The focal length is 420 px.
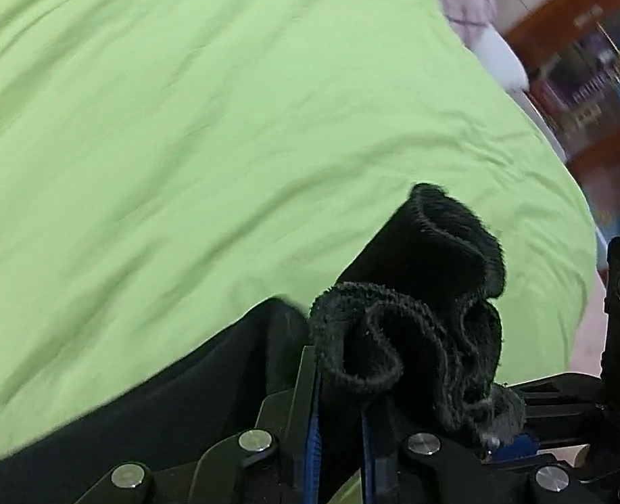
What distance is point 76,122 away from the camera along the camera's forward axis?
240 mm

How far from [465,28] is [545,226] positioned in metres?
0.902

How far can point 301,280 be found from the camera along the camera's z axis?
0.969ft

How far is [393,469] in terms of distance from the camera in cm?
7.3

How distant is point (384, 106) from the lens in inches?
16.76

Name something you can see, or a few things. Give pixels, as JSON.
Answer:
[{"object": "rolled black hem", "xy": [419, 327]}]

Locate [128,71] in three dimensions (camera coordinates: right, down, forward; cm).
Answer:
(-14.0, -13.5, 27.4)

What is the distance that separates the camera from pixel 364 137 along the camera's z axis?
0.388m

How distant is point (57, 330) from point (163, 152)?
5.50 inches

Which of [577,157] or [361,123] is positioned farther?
[577,157]

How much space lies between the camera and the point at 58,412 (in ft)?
0.583

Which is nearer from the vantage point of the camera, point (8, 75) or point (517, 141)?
point (8, 75)

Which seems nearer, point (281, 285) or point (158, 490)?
point (158, 490)

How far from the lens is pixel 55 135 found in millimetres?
228

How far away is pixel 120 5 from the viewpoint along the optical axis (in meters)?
0.281

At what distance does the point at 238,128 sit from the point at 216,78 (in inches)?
2.05

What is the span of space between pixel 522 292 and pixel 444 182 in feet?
0.530

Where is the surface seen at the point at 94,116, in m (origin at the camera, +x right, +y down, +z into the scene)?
(-0.150, -0.092, 0.249)
